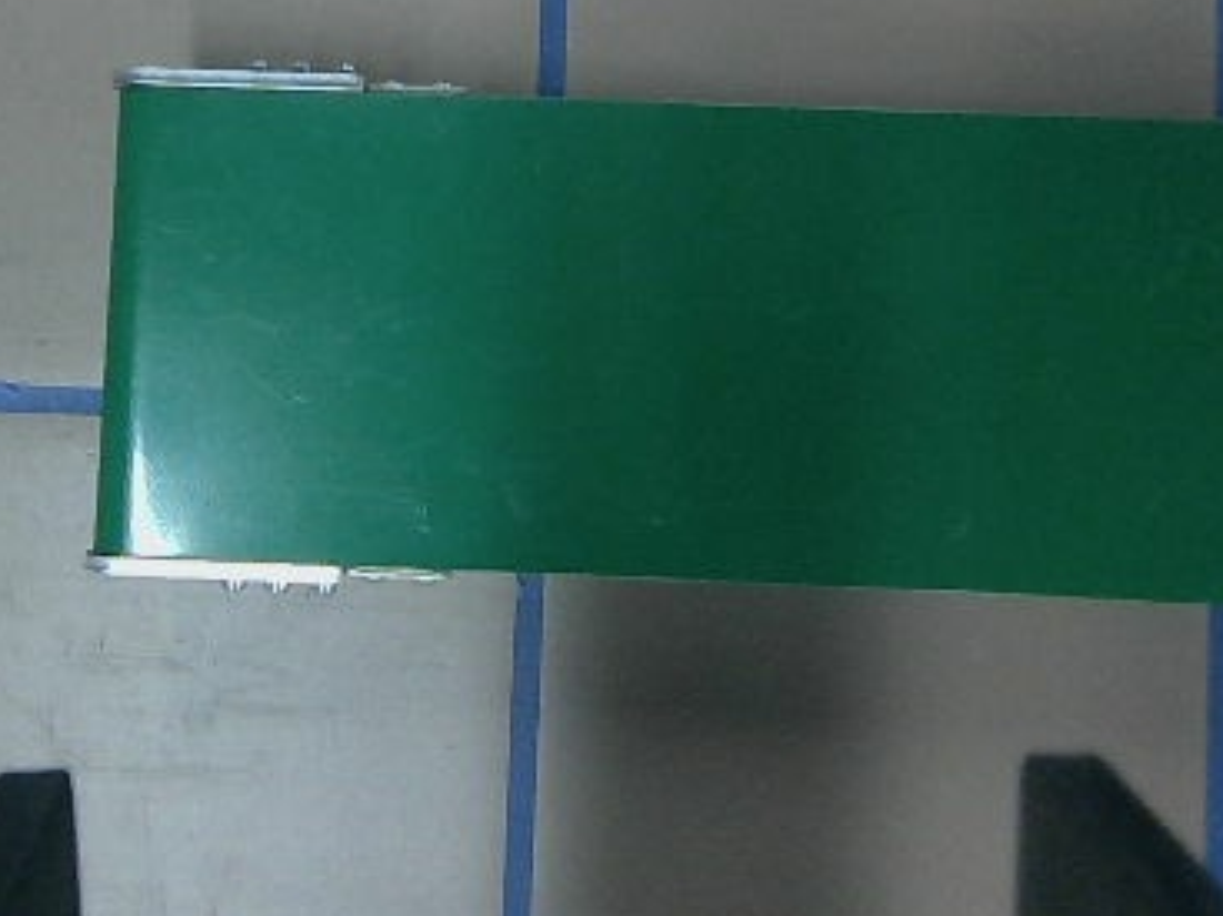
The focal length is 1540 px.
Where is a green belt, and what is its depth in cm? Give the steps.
Pixel: (431, 331)
Opposite edges: (782, 582), (797, 110)
Apparent size = sqrt((797 - 782)**2 + (582 - 110)**2) = 472 px
True size ~ 14.9 cm
Distance = focal length * true size / apparent size = 1540 * 14.9 / 472 = 48.6 cm
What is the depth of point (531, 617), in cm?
55.2
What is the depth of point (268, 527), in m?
0.485
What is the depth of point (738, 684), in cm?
54.7
